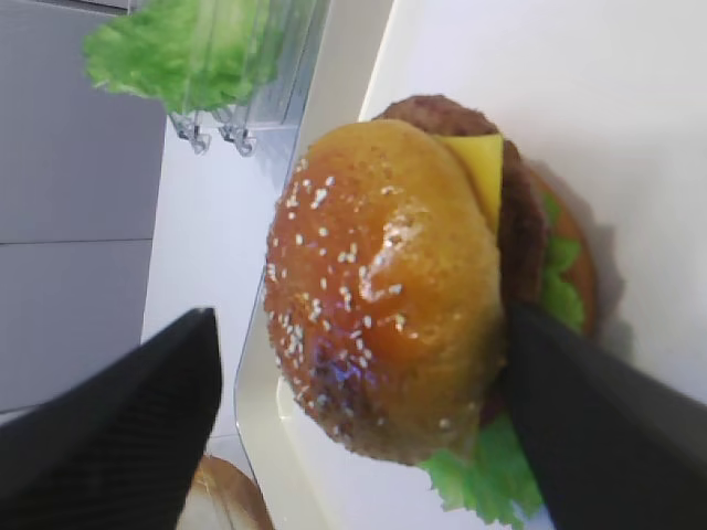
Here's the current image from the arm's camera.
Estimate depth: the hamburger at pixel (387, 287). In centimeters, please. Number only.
11.2
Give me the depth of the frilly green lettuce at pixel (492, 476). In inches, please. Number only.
6.5
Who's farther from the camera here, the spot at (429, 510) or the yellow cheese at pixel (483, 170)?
spot at (429, 510)
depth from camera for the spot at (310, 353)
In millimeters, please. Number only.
130
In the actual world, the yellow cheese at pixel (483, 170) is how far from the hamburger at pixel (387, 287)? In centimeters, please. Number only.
3.7
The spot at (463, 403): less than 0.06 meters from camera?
No
